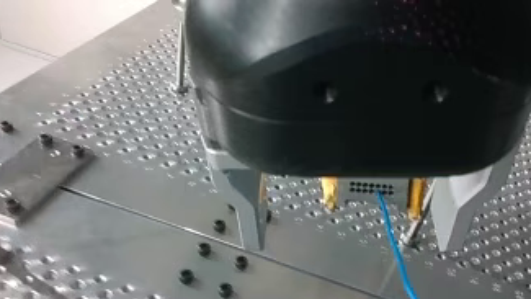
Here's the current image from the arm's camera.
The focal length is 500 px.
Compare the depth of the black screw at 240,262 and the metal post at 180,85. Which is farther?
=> metal post
